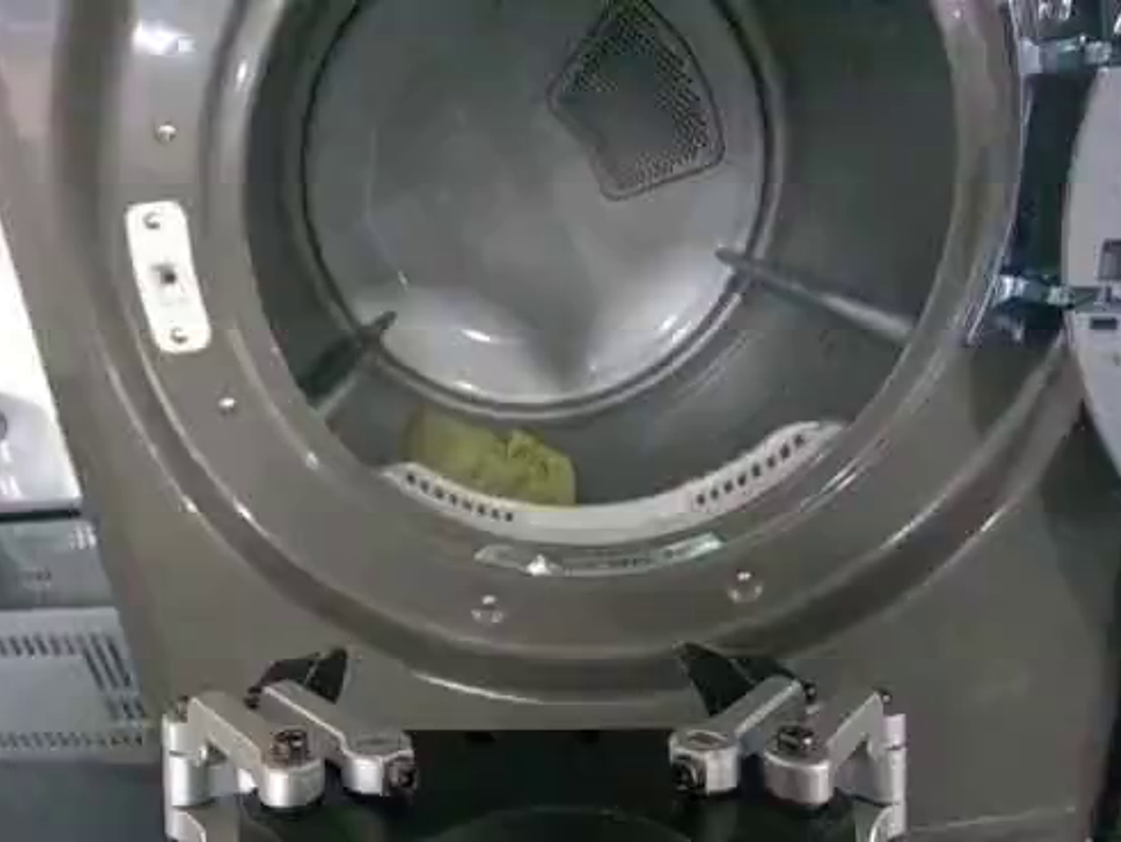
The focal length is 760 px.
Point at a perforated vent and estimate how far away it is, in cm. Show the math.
Location: (632, 101)
Edges: (577, 137), (693, 64)
Apparent size = √((693 − 577)² + (137 − 64)²) = 137 px
True size ≈ 2.0 cm
Distance = focal length × true size ÷ apparent size = 760 × 2.0 ÷ 137 = 11.1 cm
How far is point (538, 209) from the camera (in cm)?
12.0
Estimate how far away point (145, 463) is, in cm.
5.3
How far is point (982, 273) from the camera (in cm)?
5.0
